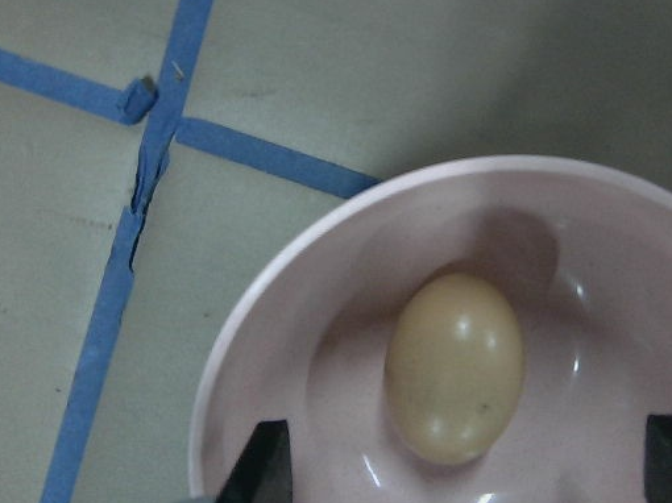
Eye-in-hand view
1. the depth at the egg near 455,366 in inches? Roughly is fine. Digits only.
7
